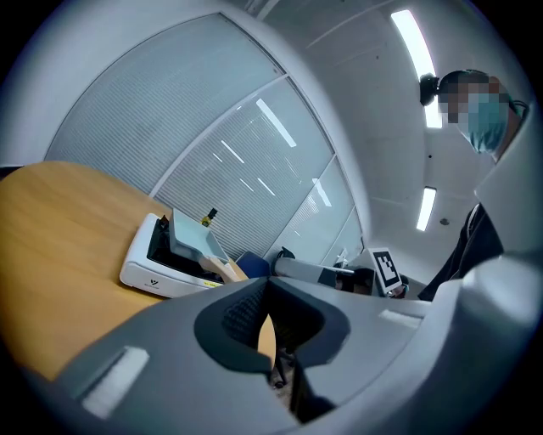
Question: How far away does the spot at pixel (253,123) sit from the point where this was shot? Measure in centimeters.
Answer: 91.7 centimeters.

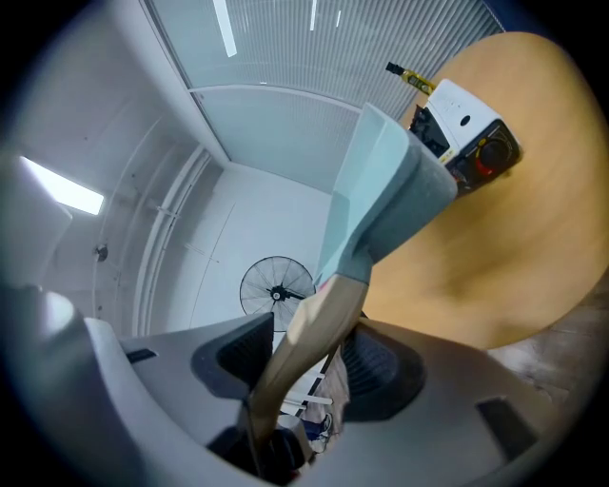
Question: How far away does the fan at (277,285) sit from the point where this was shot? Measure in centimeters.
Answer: 145.1 centimeters.

